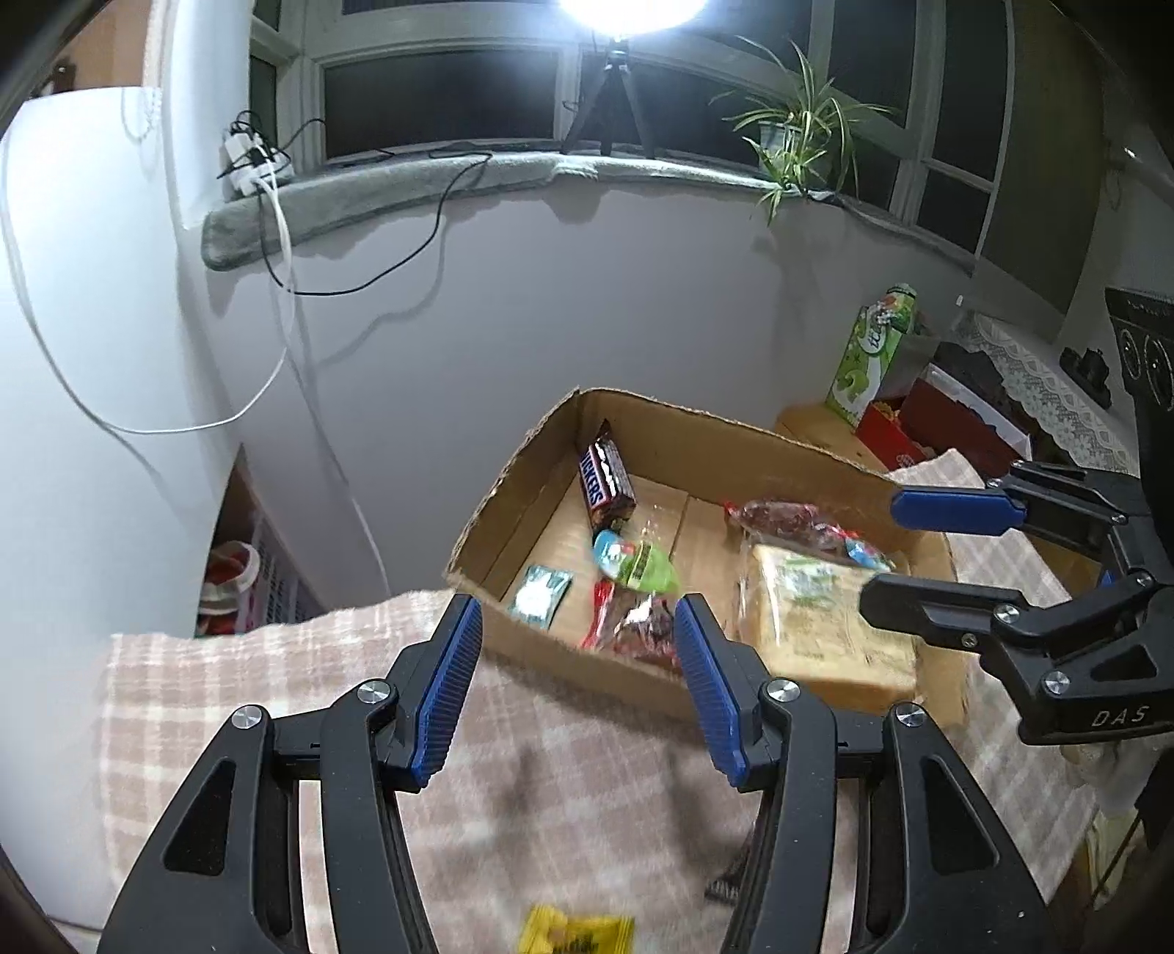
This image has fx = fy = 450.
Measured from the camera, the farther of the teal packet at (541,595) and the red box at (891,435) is the red box.
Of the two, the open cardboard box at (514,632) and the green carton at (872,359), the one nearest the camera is the open cardboard box.
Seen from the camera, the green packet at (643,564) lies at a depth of 24 centimeters.
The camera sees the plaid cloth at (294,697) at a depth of 19 centimeters.
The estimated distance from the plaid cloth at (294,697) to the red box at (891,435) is 97 centimeters.
